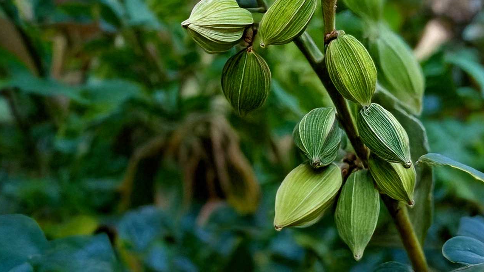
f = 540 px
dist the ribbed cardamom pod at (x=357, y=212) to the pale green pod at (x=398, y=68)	52 mm.
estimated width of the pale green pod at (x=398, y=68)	12 mm.
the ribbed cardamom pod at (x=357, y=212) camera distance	111 mm.
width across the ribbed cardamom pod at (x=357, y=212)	9 mm.
